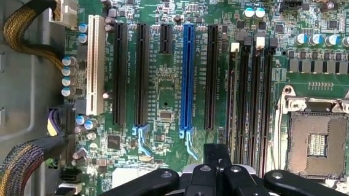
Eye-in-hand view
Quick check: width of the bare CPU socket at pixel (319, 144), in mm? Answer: The real-world width of the bare CPU socket at pixel (319, 144) is close to 49 millimetres.
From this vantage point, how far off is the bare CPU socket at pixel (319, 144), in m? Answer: From where the picture was taken, the bare CPU socket at pixel (319, 144) is about 0.211 metres away.
